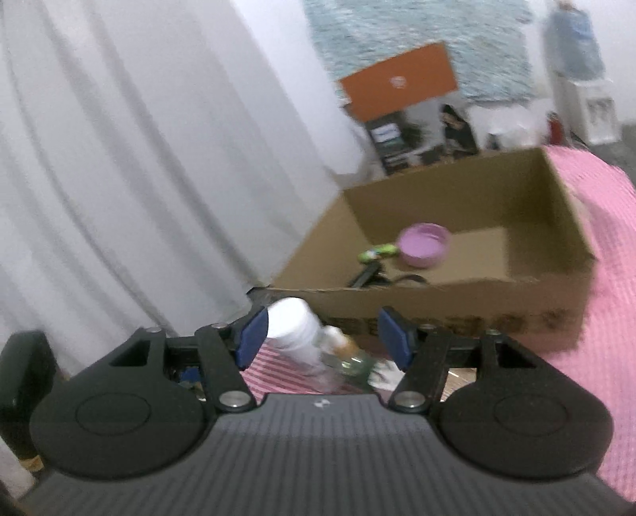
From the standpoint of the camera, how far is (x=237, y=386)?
6.3cm

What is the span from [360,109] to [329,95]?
2.304 ft

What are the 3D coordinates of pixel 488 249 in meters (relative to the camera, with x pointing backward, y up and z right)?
(-0.361, -0.007, 0.225)

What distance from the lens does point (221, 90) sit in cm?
136.2

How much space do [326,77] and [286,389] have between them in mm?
1886

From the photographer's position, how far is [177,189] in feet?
3.892

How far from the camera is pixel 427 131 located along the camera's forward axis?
3.695ft

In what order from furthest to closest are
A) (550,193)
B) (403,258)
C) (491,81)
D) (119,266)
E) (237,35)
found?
(491,81), (237,35), (119,266), (403,258), (550,193)

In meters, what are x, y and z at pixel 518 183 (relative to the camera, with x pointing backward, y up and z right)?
(-0.326, 0.080, 0.257)

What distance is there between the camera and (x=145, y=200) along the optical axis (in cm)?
106.2

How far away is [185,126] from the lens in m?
1.202

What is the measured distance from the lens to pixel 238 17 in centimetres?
115.7

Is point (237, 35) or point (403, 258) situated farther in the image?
point (237, 35)

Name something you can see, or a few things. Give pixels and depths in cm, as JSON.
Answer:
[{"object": "cardboard box", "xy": [457, 254], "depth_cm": 38.7}, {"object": "white bottle", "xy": [294, 325], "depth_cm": 26.8}]

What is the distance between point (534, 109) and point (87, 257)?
235.7cm

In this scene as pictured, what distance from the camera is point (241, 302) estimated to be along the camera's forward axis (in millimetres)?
1426

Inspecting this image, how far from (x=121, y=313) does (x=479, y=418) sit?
1195mm

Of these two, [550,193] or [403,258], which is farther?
[403,258]
